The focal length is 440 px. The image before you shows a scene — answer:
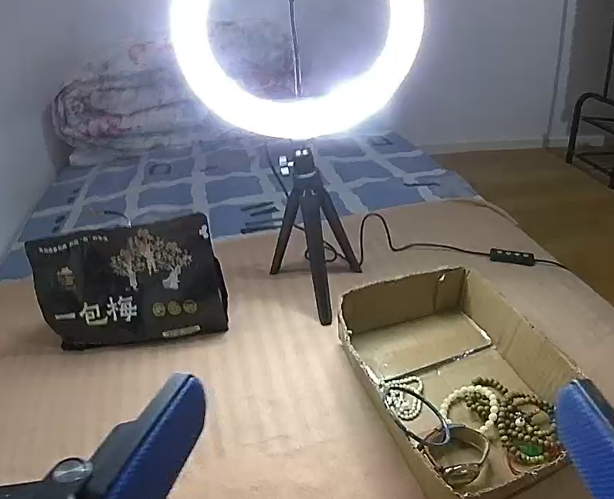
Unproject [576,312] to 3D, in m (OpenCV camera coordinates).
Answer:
(0.348, 0.083, 0.496)

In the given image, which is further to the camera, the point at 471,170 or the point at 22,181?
the point at 471,170

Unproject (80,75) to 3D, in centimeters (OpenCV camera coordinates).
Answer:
(-62.6, -45.9, 101.6)

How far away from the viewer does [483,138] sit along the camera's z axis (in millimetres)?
1961

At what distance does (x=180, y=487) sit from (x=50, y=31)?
1.297m

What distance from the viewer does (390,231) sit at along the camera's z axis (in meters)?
0.707

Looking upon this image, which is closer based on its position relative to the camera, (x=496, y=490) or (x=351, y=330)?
(x=496, y=490)

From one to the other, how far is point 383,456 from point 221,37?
1121mm

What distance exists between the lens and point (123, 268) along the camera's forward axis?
18.82 inches

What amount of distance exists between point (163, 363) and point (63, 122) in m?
0.890

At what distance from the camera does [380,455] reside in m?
0.361

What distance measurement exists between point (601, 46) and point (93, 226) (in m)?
2.440

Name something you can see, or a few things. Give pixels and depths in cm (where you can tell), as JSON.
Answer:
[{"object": "black printed bag", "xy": [125, 287], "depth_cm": 48.7}, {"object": "thin dark hoop", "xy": [425, 414]}, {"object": "small tripod", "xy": [311, 204], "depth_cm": 51.4}, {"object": "shallow cardboard box", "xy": [526, 338], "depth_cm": 40.6}]

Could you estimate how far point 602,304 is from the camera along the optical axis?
508mm

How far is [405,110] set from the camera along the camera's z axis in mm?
1808

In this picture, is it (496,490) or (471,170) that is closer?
(496,490)

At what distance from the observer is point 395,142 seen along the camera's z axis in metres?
1.159

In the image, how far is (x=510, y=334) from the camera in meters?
0.431
